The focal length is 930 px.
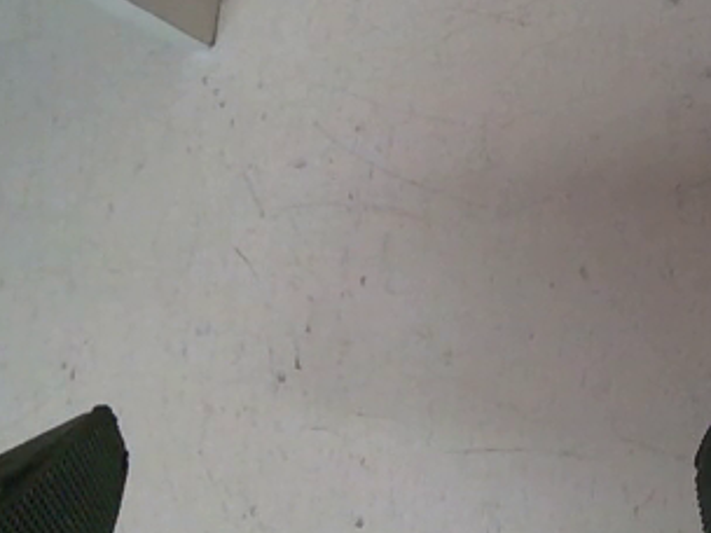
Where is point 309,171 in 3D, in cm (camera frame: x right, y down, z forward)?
(-1.2, -2.5, 25.4)

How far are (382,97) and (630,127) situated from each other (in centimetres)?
6.8

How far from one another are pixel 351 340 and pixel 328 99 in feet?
0.219

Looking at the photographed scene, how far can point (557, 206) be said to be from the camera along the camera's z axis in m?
0.212

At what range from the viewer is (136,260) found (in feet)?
0.934

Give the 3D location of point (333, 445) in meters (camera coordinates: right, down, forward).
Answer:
(-0.005, 0.046, 0.234)

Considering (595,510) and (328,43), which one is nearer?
(595,510)

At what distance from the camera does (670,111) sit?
0.662ft

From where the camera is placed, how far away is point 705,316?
0.189m

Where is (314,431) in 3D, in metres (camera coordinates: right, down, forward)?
(-0.010, 0.043, 0.238)

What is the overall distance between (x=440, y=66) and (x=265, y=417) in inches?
4.02

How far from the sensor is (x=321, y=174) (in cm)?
25.2

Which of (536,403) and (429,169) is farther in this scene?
(429,169)

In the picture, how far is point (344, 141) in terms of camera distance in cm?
25.0

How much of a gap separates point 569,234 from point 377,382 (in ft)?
0.197

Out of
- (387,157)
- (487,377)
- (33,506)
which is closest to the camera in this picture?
(33,506)

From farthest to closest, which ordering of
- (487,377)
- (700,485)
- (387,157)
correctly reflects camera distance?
(387,157)
(487,377)
(700,485)

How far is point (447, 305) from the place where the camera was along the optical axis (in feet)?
0.733

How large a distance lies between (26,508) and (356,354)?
0.417 ft

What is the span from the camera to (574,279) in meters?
0.207

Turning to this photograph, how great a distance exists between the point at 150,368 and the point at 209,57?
0.094 meters

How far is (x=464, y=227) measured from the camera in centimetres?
22.5

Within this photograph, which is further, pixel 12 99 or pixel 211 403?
pixel 12 99
